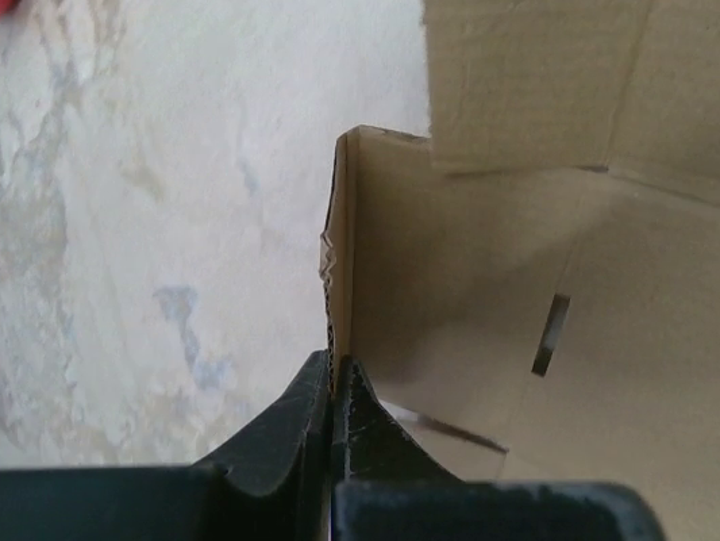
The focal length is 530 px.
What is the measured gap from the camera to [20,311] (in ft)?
1.15

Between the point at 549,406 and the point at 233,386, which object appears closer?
the point at 549,406

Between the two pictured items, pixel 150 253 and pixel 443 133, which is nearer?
pixel 443 133

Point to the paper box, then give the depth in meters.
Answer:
[493,300], 0.151 meters

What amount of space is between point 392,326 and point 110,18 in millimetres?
192

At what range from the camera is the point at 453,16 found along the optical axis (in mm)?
132

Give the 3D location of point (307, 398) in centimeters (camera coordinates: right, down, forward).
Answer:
(-1.1, 2.6, 10.5)

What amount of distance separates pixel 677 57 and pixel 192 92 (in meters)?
0.18

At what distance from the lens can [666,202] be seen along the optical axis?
0.12m

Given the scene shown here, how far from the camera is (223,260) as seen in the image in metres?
0.23

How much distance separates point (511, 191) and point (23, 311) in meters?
0.34

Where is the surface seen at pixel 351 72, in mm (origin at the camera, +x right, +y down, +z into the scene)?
(-3, -67, 178)

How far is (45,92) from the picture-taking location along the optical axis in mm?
278

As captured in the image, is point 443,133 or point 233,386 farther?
point 233,386

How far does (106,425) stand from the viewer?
1.063 feet

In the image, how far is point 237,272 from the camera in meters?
0.23

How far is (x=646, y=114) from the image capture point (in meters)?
0.12

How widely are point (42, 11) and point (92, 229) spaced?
4.31 inches
